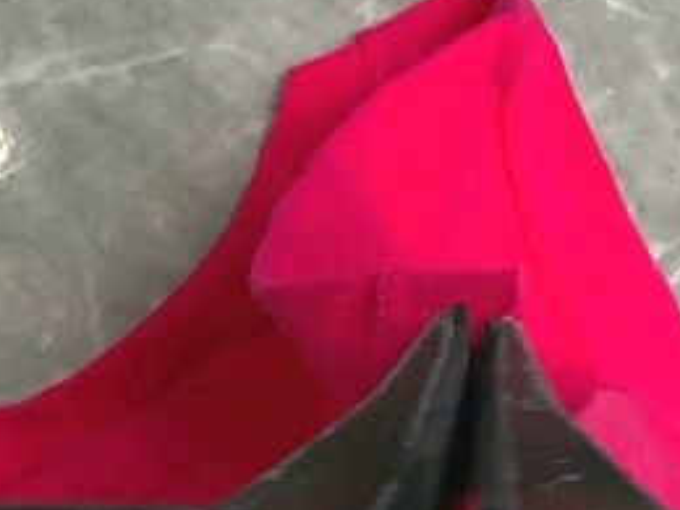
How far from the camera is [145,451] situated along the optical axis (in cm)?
25.9

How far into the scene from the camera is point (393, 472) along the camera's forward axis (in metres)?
0.090

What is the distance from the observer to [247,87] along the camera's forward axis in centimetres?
28.4

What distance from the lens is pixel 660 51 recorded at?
355mm

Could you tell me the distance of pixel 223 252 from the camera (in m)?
0.278

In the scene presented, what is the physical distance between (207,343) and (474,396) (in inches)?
6.29

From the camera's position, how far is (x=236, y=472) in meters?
0.260

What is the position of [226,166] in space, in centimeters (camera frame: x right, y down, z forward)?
(-2.9, -2.4, 28.1)

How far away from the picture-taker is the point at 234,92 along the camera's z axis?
282 millimetres

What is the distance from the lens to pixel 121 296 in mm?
268

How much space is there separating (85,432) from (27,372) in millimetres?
20

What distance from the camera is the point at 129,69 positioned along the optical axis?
27.0 centimetres

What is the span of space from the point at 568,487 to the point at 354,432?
0.024 meters

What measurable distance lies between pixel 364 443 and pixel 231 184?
0.624ft

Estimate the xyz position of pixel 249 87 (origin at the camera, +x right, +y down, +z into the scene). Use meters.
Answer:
(-0.024, -0.045, 0.284)

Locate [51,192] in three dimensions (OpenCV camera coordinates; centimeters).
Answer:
(-6.8, -1.5, 26.1)
